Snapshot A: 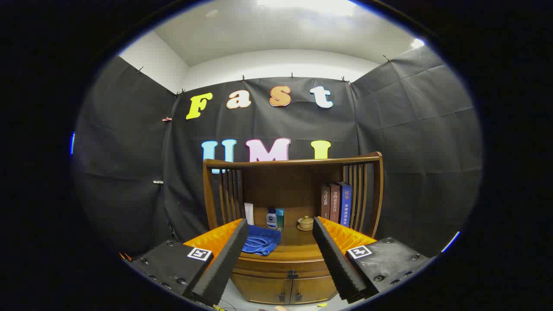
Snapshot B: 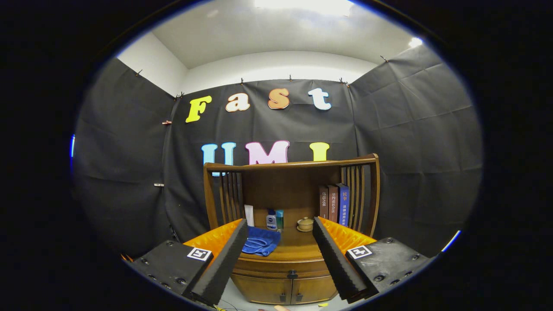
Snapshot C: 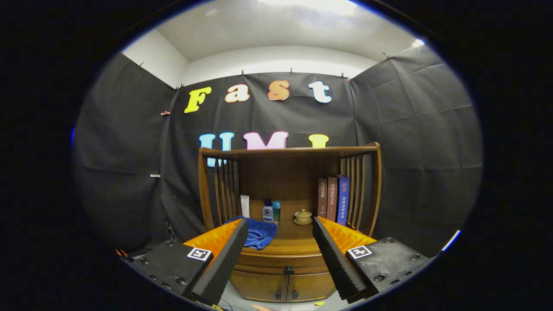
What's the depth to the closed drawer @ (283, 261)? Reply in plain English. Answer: The closed drawer @ (283, 261) sits about 35 cm away.
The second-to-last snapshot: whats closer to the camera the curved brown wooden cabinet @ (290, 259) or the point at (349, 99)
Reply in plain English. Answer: The curved brown wooden cabinet @ (290, 259) is closest.
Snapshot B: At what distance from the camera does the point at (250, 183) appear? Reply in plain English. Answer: Somewhere near 76 cm.
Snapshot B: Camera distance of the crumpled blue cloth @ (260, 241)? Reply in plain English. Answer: Approximately 45 cm.
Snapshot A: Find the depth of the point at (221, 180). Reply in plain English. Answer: Estimated at 50 cm.
